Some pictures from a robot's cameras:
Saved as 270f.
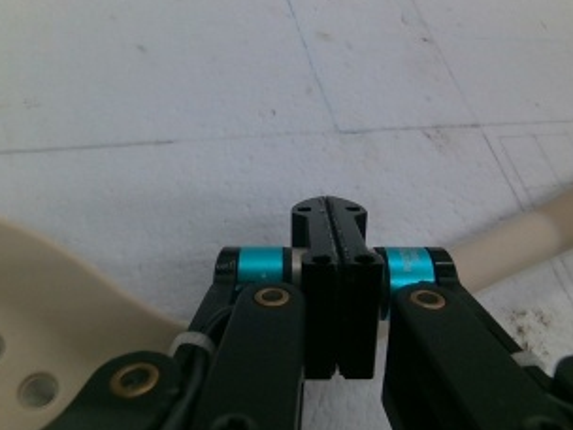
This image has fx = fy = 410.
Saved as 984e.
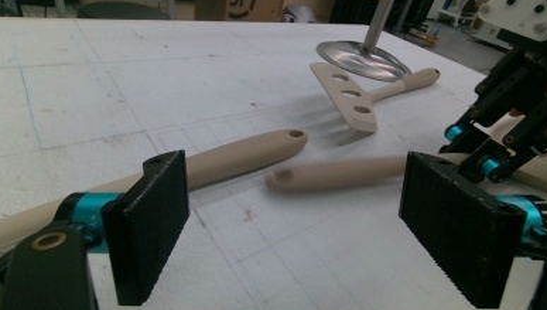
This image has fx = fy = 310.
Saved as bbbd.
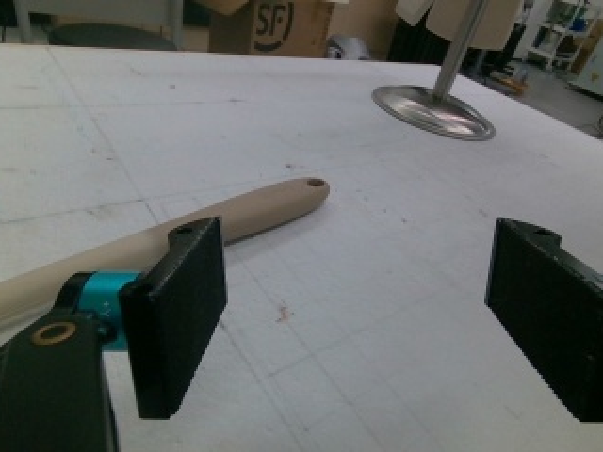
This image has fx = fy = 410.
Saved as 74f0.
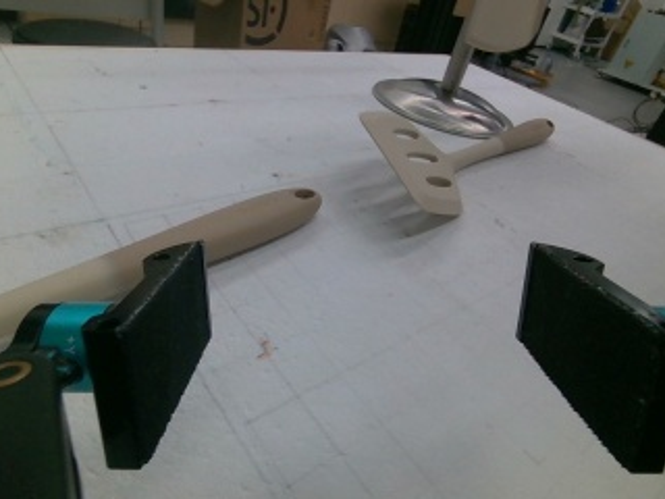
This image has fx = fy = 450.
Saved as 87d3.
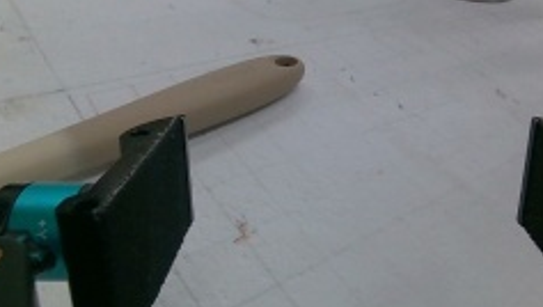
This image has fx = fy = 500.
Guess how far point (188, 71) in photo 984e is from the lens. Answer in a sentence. In camera coordinates, point (188, 71) in photo 984e has a depth of 32.1 centimeters.
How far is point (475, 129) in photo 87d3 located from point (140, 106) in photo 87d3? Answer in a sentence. The 3D distance between point (475, 129) in photo 87d3 and point (140, 106) in photo 87d3 comes to 16.6 centimeters.
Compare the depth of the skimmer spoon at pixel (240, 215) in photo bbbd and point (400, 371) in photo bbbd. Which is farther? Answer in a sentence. Between the skimmer spoon at pixel (240, 215) in photo bbbd and point (400, 371) in photo bbbd, the one lying at greater depth is the skimmer spoon at pixel (240, 215) in photo bbbd.
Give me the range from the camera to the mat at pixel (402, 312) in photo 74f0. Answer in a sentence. The distance from the camera to the mat at pixel (402, 312) in photo 74f0 is 20.6 centimeters.
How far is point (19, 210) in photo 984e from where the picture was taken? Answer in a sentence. Point (19, 210) in photo 984e has a depth from the camera of 15.0 centimeters.
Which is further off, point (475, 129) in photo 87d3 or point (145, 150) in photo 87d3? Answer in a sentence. Between point (475, 129) in photo 87d3 and point (145, 150) in photo 87d3, the one lying at greater depth is point (475, 129) in photo 87d3.
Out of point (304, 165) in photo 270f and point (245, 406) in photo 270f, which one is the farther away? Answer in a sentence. Of point (304, 165) in photo 270f and point (245, 406) in photo 270f, the more remote from the camera is point (304, 165) in photo 270f.
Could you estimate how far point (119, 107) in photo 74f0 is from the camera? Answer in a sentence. Measured from the camera, point (119, 107) in photo 74f0 is 31.4 centimeters away.
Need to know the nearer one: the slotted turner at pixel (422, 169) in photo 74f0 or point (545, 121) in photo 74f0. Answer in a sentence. For the slotted turner at pixel (422, 169) in photo 74f0 versus point (545, 121) in photo 74f0, closer to the camera is the slotted turner at pixel (422, 169) in photo 74f0.
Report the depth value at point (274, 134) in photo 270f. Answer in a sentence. The distance from the camera to point (274, 134) in photo 270f comes out to 13.5 centimeters.
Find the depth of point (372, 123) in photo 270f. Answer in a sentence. The depth at point (372, 123) in photo 270f is 15.0 centimeters.
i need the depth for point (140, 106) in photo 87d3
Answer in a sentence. Along the camera's viewing axis, point (140, 106) in photo 87d3 is 19.2 centimeters out.
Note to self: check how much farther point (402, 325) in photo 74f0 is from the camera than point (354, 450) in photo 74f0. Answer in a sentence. Point (402, 325) in photo 74f0 is farther from the camera than point (354, 450) in photo 74f0 by 5.3 centimeters.
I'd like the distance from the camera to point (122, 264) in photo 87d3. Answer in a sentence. Point (122, 264) in photo 87d3 lies at roughly 7.5 centimeters from the camera.
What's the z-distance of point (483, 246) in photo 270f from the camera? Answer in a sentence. Seen from the camera, point (483, 246) in photo 270f lies at a depth of 12.5 centimeters.
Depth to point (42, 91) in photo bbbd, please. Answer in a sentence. Seen from the camera, point (42, 91) in photo bbbd lies at a depth of 30.9 centimeters.
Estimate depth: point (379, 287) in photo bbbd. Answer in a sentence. Point (379, 287) in photo bbbd lies at roughly 21.0 centimeters from the camera.
